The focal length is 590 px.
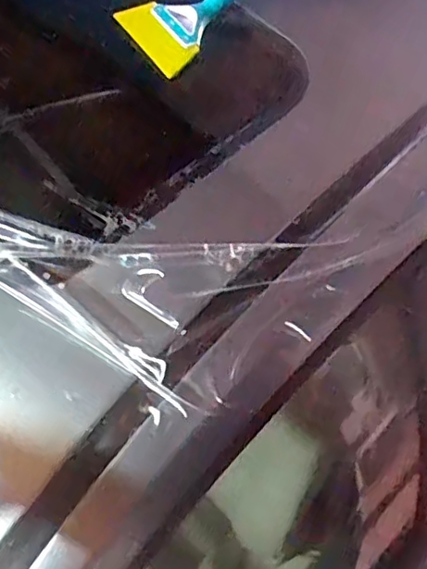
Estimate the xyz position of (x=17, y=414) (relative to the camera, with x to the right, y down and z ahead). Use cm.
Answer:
(-16.5, 11.0, 49.8)

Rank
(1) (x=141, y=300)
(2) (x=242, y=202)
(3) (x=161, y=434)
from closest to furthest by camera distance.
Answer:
(3) (x=161, y=434) → (1) (x=141, y=300) → (2) (x=242, y=202)

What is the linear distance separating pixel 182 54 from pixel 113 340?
1.150 ft

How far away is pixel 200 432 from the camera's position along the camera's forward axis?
1.573 ft

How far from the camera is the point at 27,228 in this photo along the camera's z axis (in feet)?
1.87

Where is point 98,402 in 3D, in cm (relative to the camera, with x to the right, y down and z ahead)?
(-9.5, 9.8, 49.3)

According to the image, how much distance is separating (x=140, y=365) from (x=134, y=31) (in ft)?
1.35

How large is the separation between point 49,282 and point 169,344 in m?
0.13

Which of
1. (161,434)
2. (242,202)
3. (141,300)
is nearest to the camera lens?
(161,434)

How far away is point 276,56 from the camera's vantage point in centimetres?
67.5

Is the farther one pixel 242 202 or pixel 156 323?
pixel 242 202

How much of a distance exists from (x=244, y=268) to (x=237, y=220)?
0.78 meters

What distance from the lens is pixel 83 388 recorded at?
0.50 metres

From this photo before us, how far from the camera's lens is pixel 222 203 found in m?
1.29

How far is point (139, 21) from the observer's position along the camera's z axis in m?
0.69

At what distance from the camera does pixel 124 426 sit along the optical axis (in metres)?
0.48

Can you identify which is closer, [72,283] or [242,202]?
[72,283]

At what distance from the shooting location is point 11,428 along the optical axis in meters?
0.49

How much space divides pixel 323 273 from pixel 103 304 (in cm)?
20.0

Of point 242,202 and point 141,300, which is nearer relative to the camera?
point 141,300

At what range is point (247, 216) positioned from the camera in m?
1.30

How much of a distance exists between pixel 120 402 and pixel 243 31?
17.58 inches

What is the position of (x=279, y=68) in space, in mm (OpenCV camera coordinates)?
(76, -250, 678)
